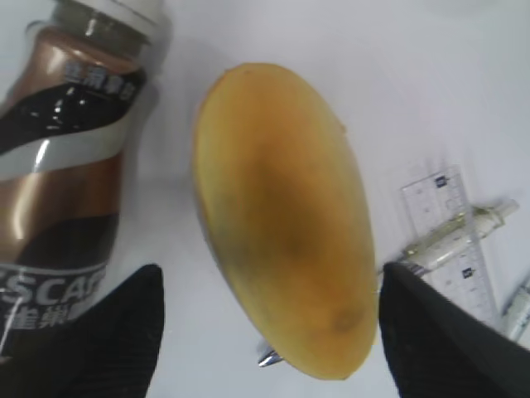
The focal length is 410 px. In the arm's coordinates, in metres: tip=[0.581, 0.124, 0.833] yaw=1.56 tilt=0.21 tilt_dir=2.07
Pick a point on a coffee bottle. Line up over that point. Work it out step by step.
Coffee bottle: pixel (70, 158)
Spot straight below the gripper: (268, 280)
Offset right in the picture ~ -0.058 m
Offset up in the picture ~ 0.036 m
Picture right, in the arm's axes = (cos(yaw), sin(yaw)) = (cos(1.56), sin(1.56)) = (0.011, 1.000)
Picture up, in the arm's axes = (-sin(yaw), cos(yaw)) = (-1.000, 0.011)
Move = offset right * picture right + offset up * picture up = -0.058 * (0.011, 1.000) + 0.036 * (-1.000, 0.011) = (-0.037, -0.058) m
Target = tip + move = (0.581, 0.124) + (-0.037, -0.058) = (0.544, 0.066) m
Length of the move = sqrt((-0.037)**2 + (-0.058)**2) = 0.069 m
Already lined up (within 0.02 m)? 0.069 >= 0.02, so no
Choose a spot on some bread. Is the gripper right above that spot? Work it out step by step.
Bread: pixel (281, 219)
Spot straight below the gripper: (268, 280)
Offset right in the picture ~ 0.004 m
Offset up in the picture ~ 0.020 m
Picture right, in the arm's axes = (cos(yaw), sin(yaw)) = (cos(1.56), sin(1.56)) = (0.011, 1.000)
Picture up, in the arm's axes = (-sin(yaw), cos(yaw)) = (-1.000, 0.011)
Move = offset right * picture right + offset up * picture up = 0.004 * (0.011, 1.000) + 0.020 * (-1.000, 0.011) = (-0.020, 0.004) m
Target = tip + move = (0.581, 0.124) + (-0.020, 0.004) = (0.561, 0.128) m
Length of the move = sqrt((-0.020)**2 + 0.004**2) = 0.02040 m
Lined up (within 0.02 m)? 0.02040 >= 0.02, so no
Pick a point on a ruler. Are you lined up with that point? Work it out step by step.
Ruler: pixel (447, 240)
Spot straight below the gripper: (268, 280)
Offset right in the picture ~ 0.095 m
Offset up in the picture ~ -0.014 m (measured parallel to the ground, though from here the point appears above the landing spot)
Picture right, in the arm's axes = (cos(yaw), sin(yaw)) = (cos(1.56), sin(1.56)) = (0.011, 1.000)
Picture up, in the arm's axes = (-sin(yaw), cos(yaw)) = (-1.000, 0.011)
Move = offset right * picture right + offset up * picture up = 0.095 * (0.011, 1.000) + (-0.014) * (-1.000, 0.011) = (0.015, 0.095) m
Target = tip + move = (0.581, 0.124) + (0.015, 0.095) = (0.596, 0.219) m
Length of the move = sqrt(0.015**2 + 0.095**2) = 0.096 m
Lined up (within 0.02 m)? 0.096 >= 0.02, so no
